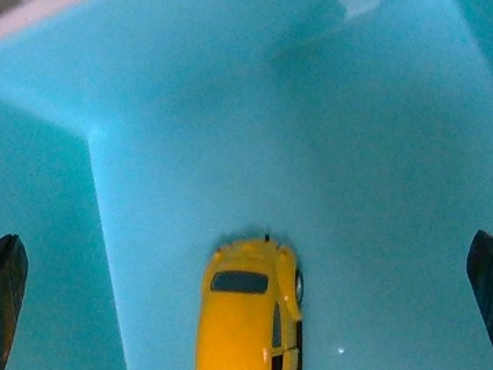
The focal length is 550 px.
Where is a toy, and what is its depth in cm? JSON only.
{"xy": [247, 341], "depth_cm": 23.2}
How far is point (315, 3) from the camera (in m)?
0.27
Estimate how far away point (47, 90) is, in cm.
28.9
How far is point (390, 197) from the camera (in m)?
0.27
